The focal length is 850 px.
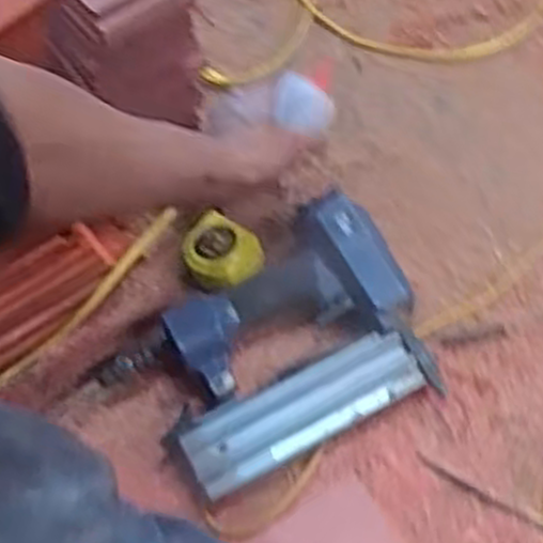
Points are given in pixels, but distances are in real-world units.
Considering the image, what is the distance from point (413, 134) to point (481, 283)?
0.632 ft

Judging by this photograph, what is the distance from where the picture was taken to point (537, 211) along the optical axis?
2.713ft

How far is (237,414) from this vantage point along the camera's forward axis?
703 mm

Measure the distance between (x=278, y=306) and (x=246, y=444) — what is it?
135 mm

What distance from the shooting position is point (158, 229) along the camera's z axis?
0.833 m

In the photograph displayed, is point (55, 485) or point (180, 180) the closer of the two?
point (55, 485)

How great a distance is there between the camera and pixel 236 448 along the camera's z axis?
0.688 m

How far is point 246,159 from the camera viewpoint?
0.694 m

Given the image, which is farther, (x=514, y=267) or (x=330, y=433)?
(x=514, y=267)

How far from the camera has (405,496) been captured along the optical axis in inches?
26.63

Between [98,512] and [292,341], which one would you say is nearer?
[98,512]

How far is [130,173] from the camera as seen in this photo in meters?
0.589

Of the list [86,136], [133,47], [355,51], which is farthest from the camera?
[355,51]

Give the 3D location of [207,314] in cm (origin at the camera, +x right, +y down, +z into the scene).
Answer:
(-5.2, 3.8, 73.7)

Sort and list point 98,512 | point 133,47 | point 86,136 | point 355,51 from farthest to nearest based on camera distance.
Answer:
point 355,51 > point 133,47 > point 86,136 > point 98,512

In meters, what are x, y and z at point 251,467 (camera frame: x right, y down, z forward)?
(-0.015, 0.157, 0.680)

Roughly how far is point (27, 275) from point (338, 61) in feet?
1.312

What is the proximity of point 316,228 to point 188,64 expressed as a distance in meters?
0.180

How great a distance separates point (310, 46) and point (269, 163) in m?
0.282

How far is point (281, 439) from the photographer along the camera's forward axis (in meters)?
0.689

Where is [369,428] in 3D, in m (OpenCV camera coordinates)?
(0.082, 0.131, 0.705)

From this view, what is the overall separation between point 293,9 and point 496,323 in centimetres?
43.6

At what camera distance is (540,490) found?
662mm
